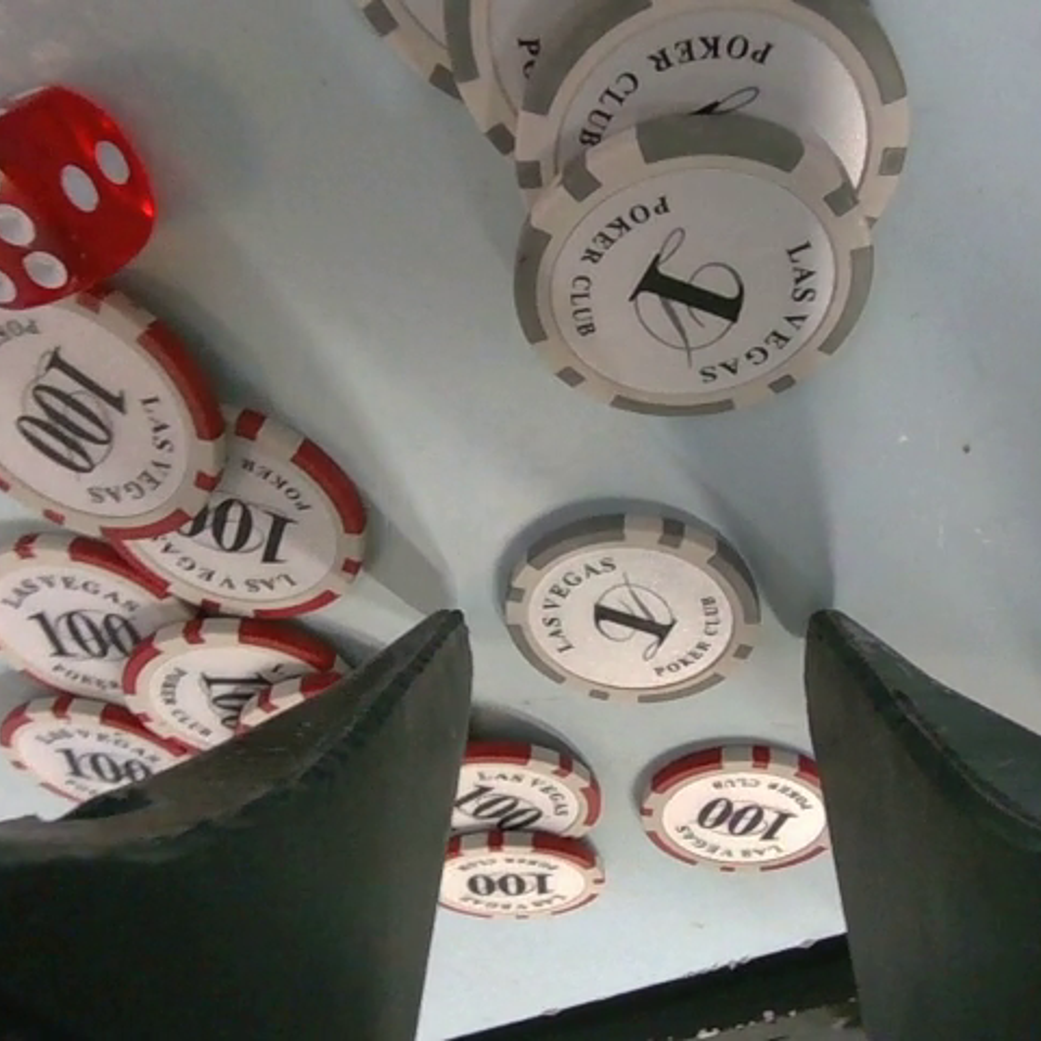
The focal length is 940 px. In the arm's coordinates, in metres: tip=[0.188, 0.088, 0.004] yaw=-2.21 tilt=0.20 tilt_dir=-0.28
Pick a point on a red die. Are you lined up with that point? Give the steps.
Red die: pixel (20, 189)
Where the gripper would land: (634, 628)
Offset right in the picture ~ -0.057 m
Offset up in the picture ~ 0.077 m
Picture right, in the arm's axes = (cos(yaw), sin(yaw)) = (cos(-2.21), sin(-2.21)) = (-0.597, -0.803)
Picture up, in the arm's axes = (-sin(yaw), cos(yaw)) = (0.803, -0.597)
Move = offset right * picture right + offset up * picture up = -0.057 * (-0.597, -0.803) + 0.077 * (0.803, -0.597) = (0.096, 0.000) m
Target = tip + move = (0.188, 0.088) + (0.096, 0.000) = (0.284, 0.088) m
Length of the move = sqrt(0.096**2 + 0.000**2) = 0.096 m
Lined up (within 0.02 m)? 0.096 >= 0.02, so no
